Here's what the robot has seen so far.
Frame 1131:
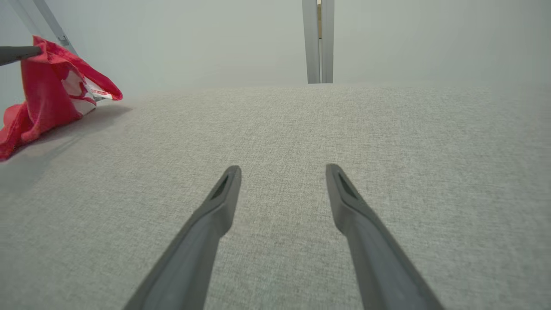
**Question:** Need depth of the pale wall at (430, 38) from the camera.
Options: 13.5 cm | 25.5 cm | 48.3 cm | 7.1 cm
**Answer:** 48.3 cm

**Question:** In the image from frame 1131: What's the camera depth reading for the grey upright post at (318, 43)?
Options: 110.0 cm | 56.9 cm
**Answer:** 56.9 cm

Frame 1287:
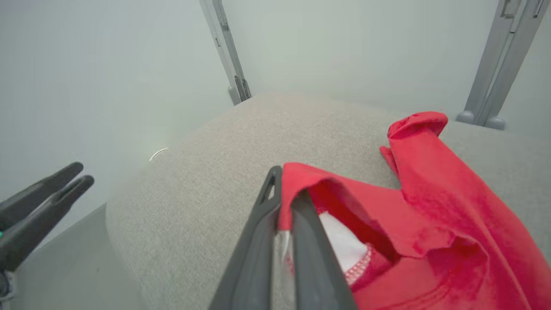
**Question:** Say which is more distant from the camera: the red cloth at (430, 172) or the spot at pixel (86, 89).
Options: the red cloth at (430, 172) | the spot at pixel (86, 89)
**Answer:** the spot at pixel (86, 89)

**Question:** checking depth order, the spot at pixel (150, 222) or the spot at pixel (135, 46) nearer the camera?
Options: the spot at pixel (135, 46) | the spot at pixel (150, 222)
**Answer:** the spot at pixel (150, 222)

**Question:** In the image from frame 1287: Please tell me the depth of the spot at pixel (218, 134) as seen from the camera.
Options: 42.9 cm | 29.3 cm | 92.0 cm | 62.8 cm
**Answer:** 42.9 cm

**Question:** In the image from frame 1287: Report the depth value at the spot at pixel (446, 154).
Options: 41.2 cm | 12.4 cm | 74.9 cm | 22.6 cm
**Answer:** 22.6 cm

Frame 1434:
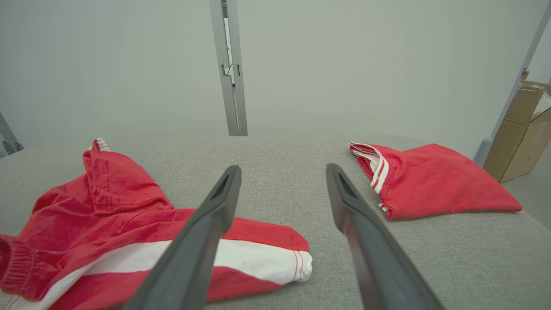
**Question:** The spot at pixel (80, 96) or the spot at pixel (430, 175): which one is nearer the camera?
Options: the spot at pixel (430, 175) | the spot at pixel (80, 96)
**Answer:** the spot at pixel (430, 175)

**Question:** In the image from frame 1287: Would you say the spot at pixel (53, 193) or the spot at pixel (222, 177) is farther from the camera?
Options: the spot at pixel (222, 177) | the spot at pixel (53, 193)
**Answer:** the spot at pixel (222, 177)

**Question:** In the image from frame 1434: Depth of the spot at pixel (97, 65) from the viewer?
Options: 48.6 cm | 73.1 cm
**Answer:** 73.1 cm

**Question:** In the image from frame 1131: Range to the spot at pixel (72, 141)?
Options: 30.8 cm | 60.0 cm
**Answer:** 30.8 cm

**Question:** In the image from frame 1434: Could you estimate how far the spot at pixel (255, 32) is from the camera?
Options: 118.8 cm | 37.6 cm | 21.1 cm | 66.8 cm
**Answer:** 66.8 cm

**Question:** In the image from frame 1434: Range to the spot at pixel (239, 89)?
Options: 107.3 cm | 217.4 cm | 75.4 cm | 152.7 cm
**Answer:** 75.4 cm

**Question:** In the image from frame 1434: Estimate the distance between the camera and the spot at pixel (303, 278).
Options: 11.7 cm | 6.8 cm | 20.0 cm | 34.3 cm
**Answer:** 20.0 cm

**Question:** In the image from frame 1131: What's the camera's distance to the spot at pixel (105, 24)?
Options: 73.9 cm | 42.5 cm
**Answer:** 73.9 cm

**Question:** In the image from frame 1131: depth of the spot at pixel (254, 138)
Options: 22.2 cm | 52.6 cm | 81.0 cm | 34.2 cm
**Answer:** 22.2 cm

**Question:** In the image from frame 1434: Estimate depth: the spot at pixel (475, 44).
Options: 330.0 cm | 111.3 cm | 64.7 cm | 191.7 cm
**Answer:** 64.7 cm

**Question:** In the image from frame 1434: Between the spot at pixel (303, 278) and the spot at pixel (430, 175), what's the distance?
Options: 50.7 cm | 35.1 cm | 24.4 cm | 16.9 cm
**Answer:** 24.4 cm

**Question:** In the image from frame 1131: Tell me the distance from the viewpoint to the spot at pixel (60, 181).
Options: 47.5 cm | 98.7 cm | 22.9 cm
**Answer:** 22.9 cm

